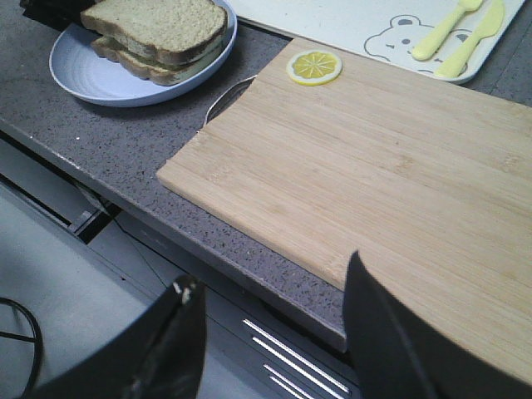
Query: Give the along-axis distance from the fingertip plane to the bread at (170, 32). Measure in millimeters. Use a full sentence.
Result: In the pointing direction, the distance still to close between the jaws and the bread at (170, 32) is 381 millimetres.
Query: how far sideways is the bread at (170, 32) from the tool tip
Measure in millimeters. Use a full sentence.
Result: In the left-right direction, the bread at (170, 32) is displaced from the claw by 107 millimetres left.
